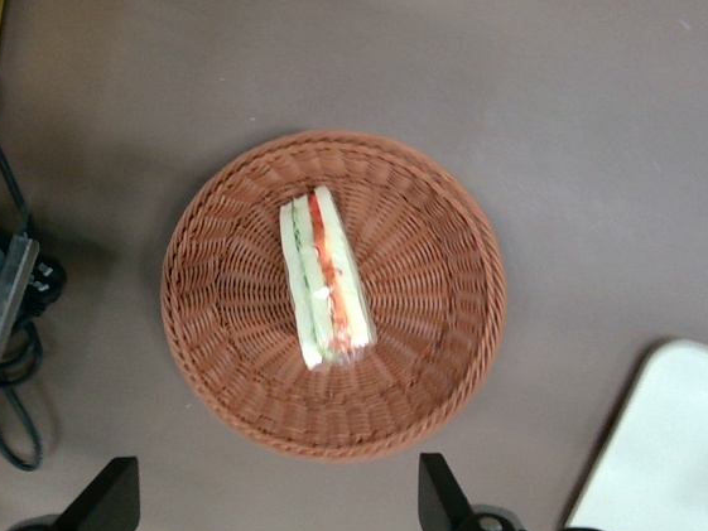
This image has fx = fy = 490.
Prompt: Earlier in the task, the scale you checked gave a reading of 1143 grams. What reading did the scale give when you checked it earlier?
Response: 1143 grams

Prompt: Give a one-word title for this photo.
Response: Sandwich

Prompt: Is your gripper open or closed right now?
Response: It is open

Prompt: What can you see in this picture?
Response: A wrapped sandwich lies in a round brown woven basket on a grey surface, with black cables at the left, part of a white object at the lower right and two black gripper fingers along the bottom edge.

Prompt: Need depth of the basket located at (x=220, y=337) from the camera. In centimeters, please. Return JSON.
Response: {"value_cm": 46.0}

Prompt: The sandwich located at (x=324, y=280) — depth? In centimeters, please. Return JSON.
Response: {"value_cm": 36.7}

